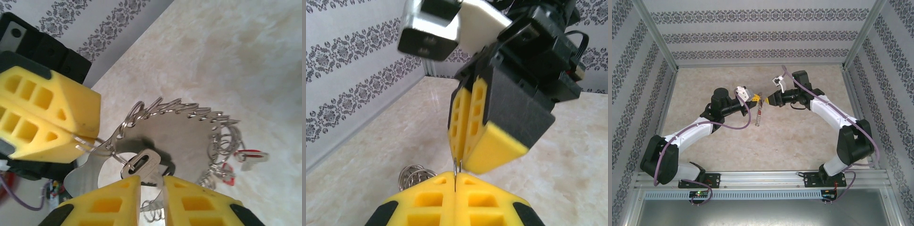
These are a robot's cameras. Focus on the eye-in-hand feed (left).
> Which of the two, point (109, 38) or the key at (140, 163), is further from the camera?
point (109, 38)
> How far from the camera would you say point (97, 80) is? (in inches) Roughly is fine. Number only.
29
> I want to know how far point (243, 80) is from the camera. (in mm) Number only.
327
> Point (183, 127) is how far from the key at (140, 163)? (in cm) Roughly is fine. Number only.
4
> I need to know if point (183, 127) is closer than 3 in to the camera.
no
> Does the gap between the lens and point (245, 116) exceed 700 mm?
no
